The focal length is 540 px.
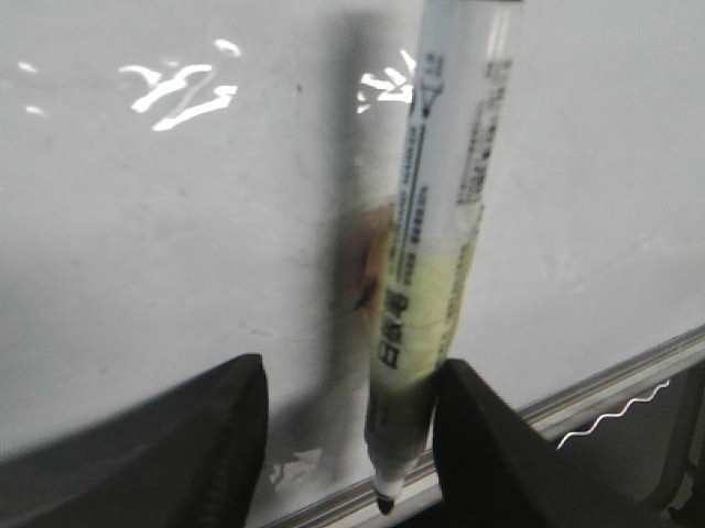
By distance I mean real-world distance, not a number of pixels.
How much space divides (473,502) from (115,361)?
0.212ft

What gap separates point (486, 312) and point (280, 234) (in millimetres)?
74

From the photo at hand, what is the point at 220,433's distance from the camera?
0.082 meters

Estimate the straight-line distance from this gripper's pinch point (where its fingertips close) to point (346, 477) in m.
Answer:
0.041

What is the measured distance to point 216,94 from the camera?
0.294 ft

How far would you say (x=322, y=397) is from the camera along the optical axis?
0.129 meters

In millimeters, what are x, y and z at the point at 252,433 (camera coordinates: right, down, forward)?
(-18, 34, 97)

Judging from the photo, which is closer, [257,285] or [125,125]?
[125,125]

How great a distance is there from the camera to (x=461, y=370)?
10.5 centimetres

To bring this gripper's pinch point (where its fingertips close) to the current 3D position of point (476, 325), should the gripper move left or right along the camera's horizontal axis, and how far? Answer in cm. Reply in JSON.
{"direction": "right", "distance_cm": 3.5}

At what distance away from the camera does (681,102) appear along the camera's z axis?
16.9cm

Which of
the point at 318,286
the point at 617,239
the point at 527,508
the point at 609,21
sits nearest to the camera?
the point at 527,508

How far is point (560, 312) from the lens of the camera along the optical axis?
7.04 inches

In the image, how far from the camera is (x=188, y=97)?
8.7 centimetres

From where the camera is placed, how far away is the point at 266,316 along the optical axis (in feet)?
0.363

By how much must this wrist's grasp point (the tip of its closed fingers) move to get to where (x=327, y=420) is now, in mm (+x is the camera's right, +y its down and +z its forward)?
(-6, 10, 16)

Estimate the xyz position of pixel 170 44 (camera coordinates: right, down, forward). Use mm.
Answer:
(-28, -30, 83)

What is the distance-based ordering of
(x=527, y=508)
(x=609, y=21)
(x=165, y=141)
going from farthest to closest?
1. (x=609, y=21)
2. (x=165, y=141)
3. (x=527, y=508)

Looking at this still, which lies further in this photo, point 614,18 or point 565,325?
point 565,325

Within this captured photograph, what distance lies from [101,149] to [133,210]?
1.1 cm

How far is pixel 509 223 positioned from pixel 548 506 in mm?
90

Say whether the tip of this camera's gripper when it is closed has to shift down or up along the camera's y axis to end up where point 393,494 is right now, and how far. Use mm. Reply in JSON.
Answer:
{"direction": "down", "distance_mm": 24}

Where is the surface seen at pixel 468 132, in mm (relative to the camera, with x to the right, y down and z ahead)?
(18, -17, 83)

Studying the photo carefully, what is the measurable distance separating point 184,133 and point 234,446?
0.051 meters

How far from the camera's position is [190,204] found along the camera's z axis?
0.307ft

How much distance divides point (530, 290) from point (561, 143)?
0.146 ft

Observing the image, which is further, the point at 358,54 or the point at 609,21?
the point at 609,21
